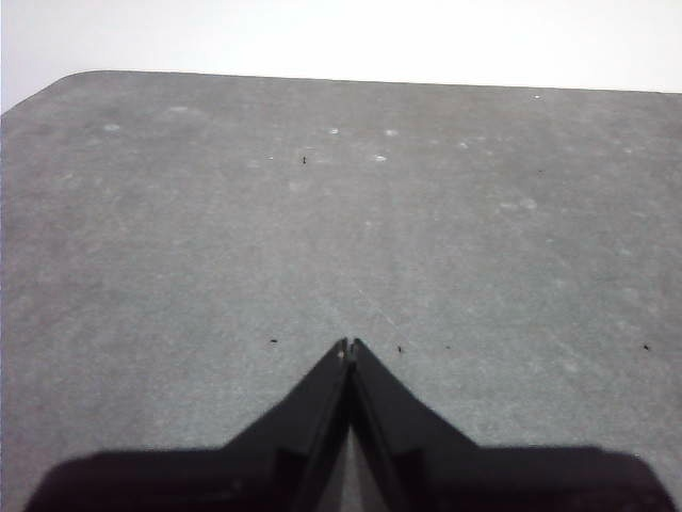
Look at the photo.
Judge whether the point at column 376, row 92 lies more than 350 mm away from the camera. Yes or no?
Yes
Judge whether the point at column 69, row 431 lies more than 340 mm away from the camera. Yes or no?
No
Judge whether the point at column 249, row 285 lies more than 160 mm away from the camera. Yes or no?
Yes
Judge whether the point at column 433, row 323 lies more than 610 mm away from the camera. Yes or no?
No
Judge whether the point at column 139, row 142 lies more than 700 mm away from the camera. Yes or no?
No
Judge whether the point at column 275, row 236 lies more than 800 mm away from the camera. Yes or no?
No
